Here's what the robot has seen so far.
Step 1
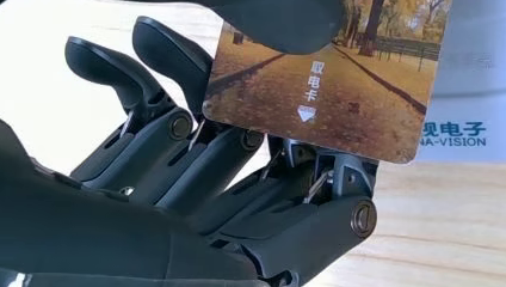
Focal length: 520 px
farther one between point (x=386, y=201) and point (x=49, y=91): point (x=49, y=91)
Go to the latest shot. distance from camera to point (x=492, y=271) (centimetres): 16.7
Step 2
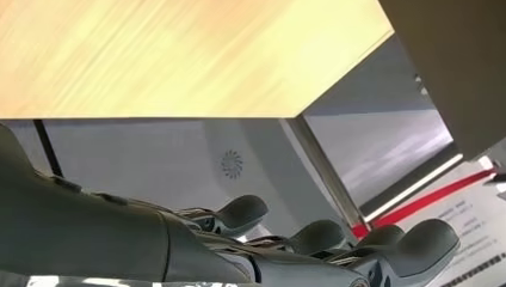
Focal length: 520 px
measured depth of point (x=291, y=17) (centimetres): 53.9
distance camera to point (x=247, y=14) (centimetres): 49.7
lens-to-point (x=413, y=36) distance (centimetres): 38.4
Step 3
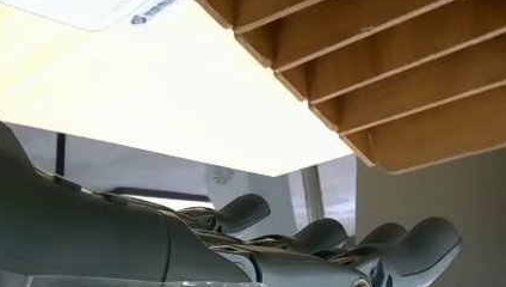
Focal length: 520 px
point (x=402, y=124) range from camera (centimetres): 25.4
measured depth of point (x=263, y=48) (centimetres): 21.7
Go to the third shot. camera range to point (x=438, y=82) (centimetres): 21.7
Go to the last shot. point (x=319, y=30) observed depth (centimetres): 20.8
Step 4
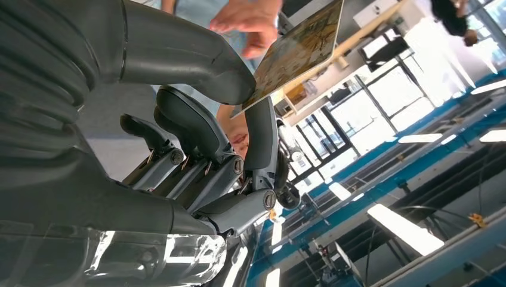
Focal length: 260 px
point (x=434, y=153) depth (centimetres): 309.9
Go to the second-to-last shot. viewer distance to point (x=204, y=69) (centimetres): 43.9
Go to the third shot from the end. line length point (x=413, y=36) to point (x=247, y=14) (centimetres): 17.7
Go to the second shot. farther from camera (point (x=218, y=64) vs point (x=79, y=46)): point (x=218, y=64)
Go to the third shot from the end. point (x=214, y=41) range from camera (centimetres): 51.3
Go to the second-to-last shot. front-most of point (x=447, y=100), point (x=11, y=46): point (x=447, y=100)
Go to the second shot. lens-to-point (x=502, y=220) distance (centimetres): 503.0
